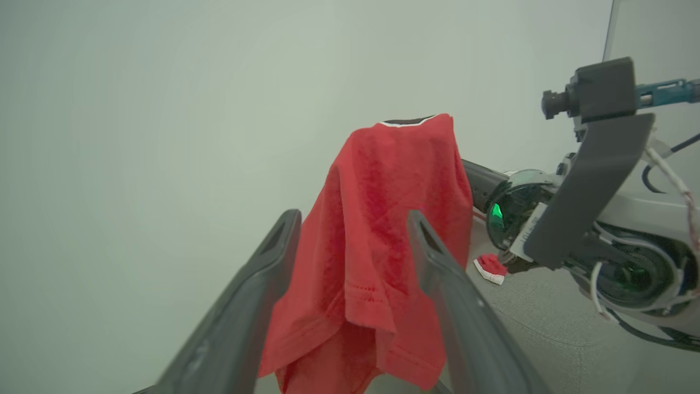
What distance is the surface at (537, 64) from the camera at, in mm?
959mm
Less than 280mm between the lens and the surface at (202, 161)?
nope
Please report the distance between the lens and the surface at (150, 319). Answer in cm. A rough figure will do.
57cm
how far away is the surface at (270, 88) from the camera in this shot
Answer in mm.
574mm
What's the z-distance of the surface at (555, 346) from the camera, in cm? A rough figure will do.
39cm
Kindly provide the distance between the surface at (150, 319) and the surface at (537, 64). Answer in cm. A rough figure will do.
143cm
